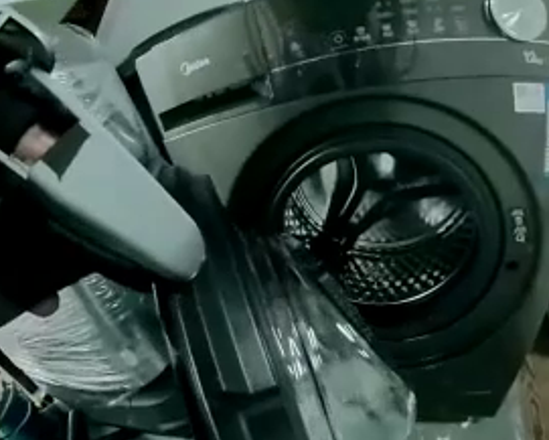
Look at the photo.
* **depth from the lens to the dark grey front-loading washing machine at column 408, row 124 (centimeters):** 37.9
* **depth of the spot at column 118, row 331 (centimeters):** 60.5
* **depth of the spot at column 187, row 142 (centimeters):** 48.6
